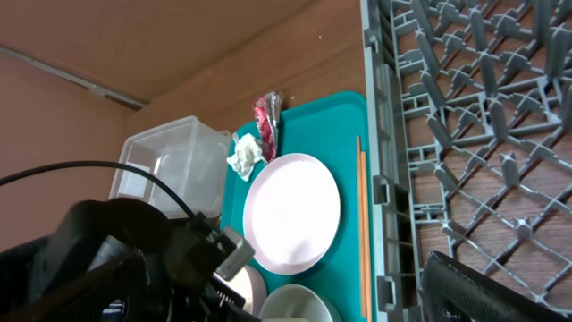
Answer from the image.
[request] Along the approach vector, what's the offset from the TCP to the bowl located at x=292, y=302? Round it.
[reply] 21 cm
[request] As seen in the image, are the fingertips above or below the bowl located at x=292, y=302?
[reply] above
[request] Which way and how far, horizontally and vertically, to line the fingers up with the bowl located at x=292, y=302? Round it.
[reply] 1 cm to the right; 28 cm down
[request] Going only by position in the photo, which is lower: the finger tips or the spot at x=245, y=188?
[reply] the finger tips
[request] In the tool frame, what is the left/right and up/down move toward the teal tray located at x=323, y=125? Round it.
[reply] 6 cm to the right; 8 cm down
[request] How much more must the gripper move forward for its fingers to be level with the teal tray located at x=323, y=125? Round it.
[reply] 39 cm
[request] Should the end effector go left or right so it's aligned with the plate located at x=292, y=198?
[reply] right
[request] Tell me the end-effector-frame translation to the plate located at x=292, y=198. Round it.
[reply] 1 cm to the right; 18 cm down; 33 cm forward
